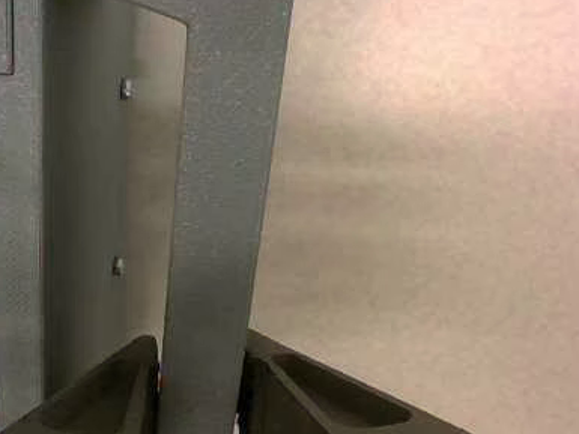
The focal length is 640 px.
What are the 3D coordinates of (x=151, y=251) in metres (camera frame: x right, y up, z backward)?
(-0.044, -0.011, -0.200)

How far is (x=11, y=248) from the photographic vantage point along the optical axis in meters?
0.117

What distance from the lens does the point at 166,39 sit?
0.178 meters

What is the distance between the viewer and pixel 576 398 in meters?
0.223

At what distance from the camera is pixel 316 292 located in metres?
0.207

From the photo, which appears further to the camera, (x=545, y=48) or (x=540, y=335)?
(x=540, y=335)

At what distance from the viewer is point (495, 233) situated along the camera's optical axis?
20.2 centimetres

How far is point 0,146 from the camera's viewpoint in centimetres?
11.1

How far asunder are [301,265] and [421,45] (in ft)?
0.235

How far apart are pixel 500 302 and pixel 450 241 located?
1.03 inches

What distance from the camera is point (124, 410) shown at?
0.091m

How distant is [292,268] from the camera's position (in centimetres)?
20.4

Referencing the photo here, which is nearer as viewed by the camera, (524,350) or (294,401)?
(294,401)

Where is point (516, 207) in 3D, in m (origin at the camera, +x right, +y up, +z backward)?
(0.063, 0.002, -0.200)

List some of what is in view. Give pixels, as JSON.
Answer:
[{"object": "grey plastic handle", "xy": [232, 110]}]

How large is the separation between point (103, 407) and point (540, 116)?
0.486ft

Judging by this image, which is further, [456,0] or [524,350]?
[524,350]

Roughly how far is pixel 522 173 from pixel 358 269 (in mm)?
53
